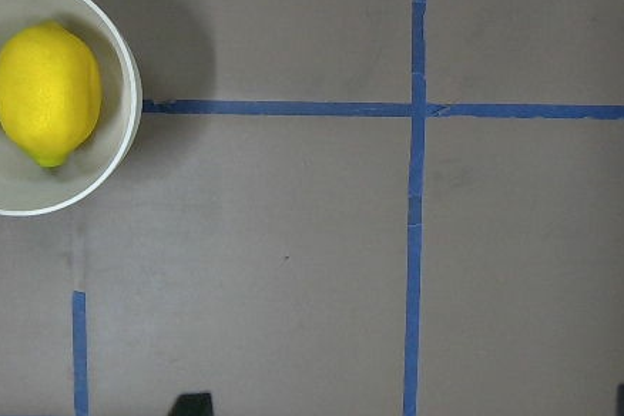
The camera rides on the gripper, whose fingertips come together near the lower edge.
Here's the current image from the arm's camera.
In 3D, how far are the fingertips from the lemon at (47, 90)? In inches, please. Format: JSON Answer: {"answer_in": 13.9}
